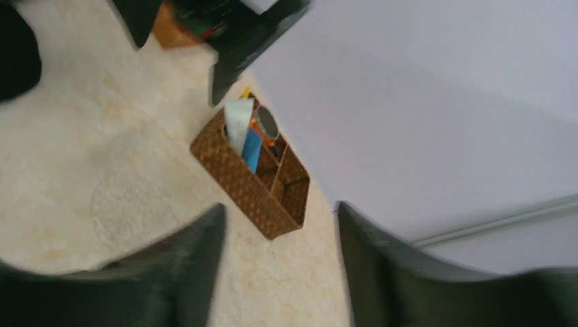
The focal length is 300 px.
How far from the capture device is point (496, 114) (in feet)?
2.557

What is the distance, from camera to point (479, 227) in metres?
0.926

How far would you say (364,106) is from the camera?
847 mm

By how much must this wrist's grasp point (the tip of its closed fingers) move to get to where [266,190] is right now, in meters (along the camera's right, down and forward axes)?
(-0.039, 0.025, 0.398)

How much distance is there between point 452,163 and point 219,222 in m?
0.904

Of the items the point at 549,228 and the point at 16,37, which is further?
the point at 549,228

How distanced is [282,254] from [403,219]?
52.5cm

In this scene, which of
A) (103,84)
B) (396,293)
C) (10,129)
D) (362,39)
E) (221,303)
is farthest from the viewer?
(362,39)

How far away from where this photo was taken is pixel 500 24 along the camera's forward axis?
0.690 metres

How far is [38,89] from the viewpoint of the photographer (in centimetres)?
34.5

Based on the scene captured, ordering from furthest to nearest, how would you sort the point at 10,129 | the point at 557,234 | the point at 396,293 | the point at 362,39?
the point at 557,234 → the point at 362,39 → the point at 10,129 → the point at 396,293

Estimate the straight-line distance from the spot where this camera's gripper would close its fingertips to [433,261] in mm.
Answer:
82

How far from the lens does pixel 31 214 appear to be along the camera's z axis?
0.295 meters

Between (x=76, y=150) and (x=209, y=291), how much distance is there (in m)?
0.344

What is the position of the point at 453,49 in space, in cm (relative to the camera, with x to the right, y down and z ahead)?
(41.3, -29.2, 73.4)

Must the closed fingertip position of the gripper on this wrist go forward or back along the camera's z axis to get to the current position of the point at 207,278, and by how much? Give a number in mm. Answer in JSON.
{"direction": "back", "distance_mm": 43}

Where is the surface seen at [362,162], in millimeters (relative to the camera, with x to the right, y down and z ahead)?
(232, -10, 928)

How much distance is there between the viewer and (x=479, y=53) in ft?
2.381

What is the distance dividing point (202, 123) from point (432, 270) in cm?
56.7

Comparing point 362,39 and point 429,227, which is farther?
point 429,227

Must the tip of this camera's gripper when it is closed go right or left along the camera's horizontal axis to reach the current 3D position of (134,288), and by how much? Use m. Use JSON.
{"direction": "left", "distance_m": 0.026}

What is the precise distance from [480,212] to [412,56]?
536 millimetres

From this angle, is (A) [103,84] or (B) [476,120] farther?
(B) [476,120]

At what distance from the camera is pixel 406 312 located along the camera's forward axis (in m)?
0.061

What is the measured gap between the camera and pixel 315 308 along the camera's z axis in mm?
681

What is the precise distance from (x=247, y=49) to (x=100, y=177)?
28.2 centimetres

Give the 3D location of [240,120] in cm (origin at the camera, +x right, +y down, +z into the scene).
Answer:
(-8.4, -7.7, 50.8)
